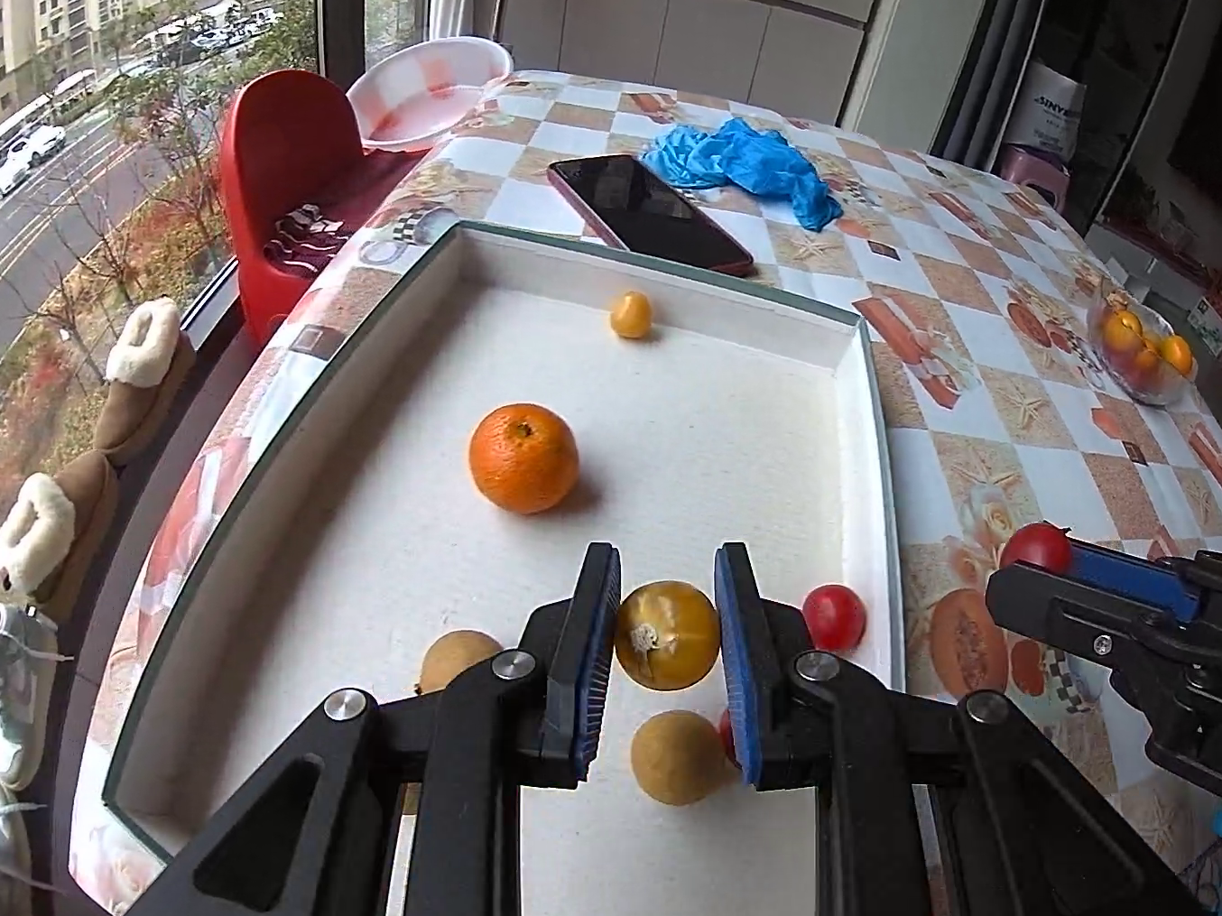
Is the small yellow fruit at pixel (454, 652) at a larger or smaller distance from the camera than the dark phone? Say farther or closer.
=> closer
Is the yellow tomato at pixel (664, 641) sitting left or right of the small yellow fruit at pixel (454, 652) in the photo?
=> right
Is the orange at pixel (524, 448) narrow enough for fingers limited to a 62 millimeters opening?
=> yes
Ignoring left and right, is the small yellow fruit at pixel (454, 652) up or down from the orange at pixel (524, 448) in the picture?
=> down
The dark phone won't move. To reach it, does the small yellow fruit at pixel (454, 652) go up or down in the image?
=> up
Going by the picture alone, is the orange at pixel (524, 448) up or down from the yellow tomato at pixel (664, 641)? One word.
=> up
